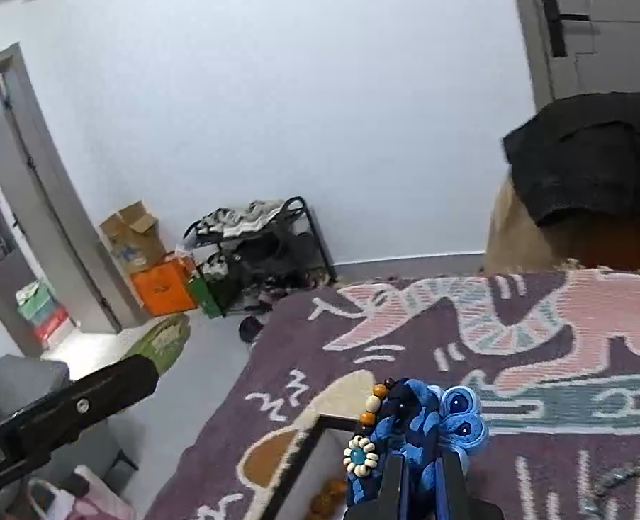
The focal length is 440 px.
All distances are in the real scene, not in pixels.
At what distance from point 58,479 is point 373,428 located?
1.523 metres

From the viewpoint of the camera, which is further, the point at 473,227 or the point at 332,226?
the point at 332,226

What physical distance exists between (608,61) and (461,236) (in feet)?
3.138

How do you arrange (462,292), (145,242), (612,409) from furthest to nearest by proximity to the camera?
(145,242)
(462,292)
(612,409)

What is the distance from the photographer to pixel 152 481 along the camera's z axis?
142.6 cm

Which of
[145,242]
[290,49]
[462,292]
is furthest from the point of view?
[145,242]

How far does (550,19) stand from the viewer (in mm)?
1185

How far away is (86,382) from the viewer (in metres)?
0.155

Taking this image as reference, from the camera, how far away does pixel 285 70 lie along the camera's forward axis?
169.3cm

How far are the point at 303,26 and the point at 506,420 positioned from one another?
5.464 feet

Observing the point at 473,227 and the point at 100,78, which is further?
the point at 100,78

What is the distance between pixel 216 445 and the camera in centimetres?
39.8

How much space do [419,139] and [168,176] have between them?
1330 millimetres

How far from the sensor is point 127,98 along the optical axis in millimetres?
2051

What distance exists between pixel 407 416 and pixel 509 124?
5.190 ft

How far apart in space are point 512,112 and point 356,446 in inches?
62.31

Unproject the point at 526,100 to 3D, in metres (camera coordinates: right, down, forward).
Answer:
(0.697, -0.612, 1.385)

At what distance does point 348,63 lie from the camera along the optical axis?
1.585 metres

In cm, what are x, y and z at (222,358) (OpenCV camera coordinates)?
(-45.8, 43.1, 195.8)

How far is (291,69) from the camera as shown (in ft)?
5.527

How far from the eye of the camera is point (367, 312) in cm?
49.8

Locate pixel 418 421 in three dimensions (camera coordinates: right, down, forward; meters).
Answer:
(0.030, 0.049, 0.125)

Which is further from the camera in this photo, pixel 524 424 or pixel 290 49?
pixel 290 49
